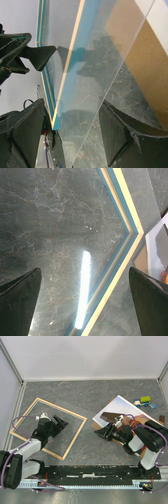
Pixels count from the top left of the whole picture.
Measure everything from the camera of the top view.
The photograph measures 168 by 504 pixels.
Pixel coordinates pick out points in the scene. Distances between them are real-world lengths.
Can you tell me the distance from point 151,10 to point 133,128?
93mm

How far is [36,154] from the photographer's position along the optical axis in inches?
4.50

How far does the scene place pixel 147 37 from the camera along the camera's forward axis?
125mm

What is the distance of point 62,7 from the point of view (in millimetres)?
345

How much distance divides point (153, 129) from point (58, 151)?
36.9cm

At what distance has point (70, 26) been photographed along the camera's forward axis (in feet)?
1.000

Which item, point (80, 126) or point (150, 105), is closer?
point (150, 105)

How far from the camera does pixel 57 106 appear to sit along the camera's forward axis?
352mm

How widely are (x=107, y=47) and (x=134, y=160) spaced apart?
13.9cm

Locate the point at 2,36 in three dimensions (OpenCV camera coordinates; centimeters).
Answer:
(-16.4, -9.6, 29.0)

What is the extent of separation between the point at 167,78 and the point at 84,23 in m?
0.144

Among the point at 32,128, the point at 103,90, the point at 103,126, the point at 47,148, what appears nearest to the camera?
the point at 32,128

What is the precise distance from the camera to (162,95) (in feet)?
0.374

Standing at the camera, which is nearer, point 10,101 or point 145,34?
point 145,34

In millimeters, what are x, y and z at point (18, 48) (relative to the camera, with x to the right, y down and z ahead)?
(-127, -69, 283)

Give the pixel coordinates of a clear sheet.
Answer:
[100, 70]

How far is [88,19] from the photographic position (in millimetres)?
210

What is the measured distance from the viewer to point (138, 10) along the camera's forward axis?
132mm
